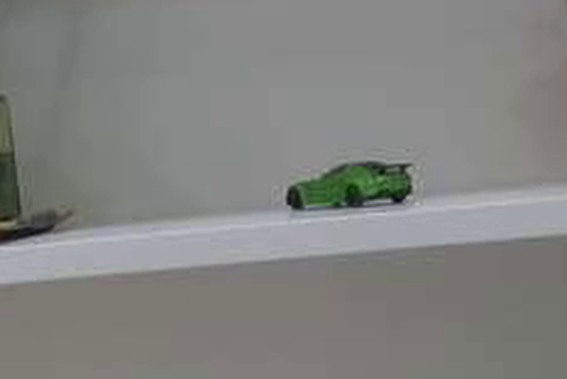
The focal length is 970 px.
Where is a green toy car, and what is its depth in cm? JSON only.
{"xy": [348, 182], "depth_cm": 53.0}
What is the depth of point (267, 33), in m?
0.676
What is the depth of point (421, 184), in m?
0.685
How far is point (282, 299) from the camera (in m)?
0.708
